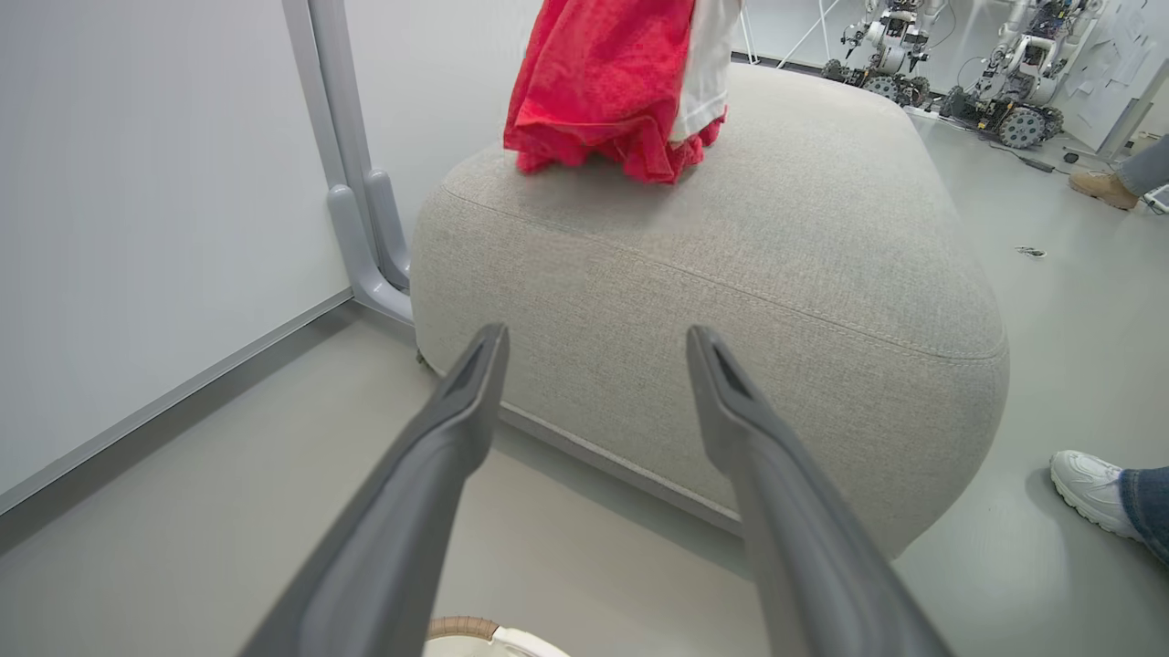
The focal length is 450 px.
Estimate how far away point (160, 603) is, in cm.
39.5
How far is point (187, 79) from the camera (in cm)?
41.9
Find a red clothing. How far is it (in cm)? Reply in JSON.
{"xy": [603, 83], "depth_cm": 32.9}
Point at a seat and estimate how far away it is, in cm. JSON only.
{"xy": [730, 228], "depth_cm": 37.0}
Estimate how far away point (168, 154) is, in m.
0.425
